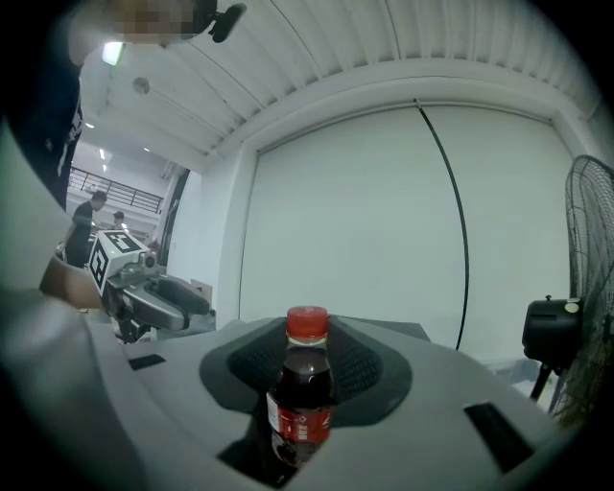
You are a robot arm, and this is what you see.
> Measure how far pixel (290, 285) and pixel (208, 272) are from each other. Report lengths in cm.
87.7 cm
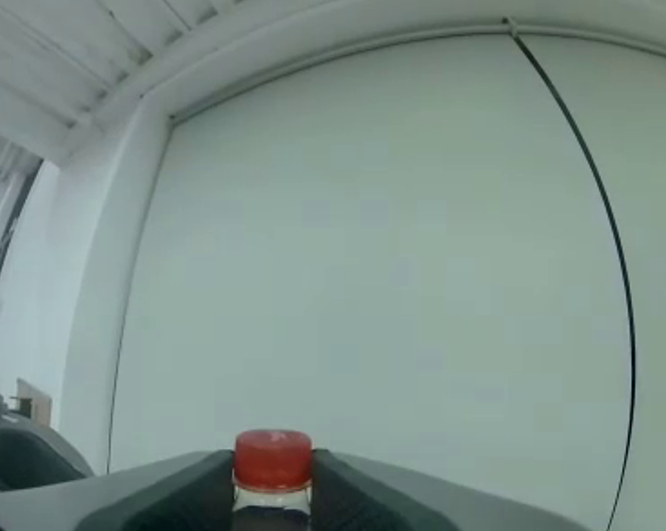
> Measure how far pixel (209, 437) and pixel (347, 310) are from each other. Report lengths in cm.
56.7 cm
